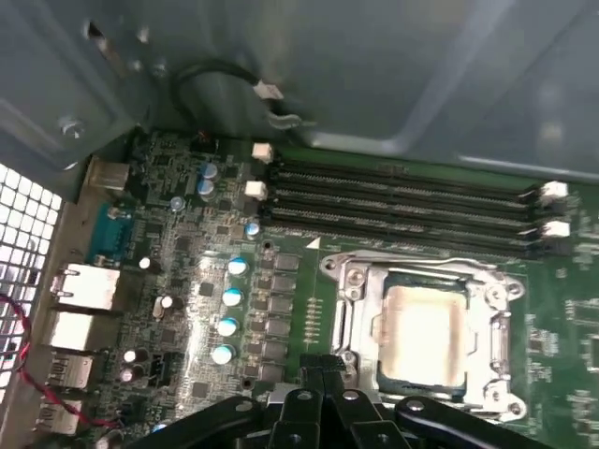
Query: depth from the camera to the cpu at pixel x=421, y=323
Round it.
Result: About 18 centimeters.
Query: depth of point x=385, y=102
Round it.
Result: About 16 centimeters.
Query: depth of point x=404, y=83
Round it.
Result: About 15 centimeters.
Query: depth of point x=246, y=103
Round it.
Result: About 18 centimeters.
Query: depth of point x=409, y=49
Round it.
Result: About 13 centimeters.
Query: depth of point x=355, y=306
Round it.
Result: About 18 centimeters.
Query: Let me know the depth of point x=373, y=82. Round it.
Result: About 15 centimeters.
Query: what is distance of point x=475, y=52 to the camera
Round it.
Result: About 13 centimeters.
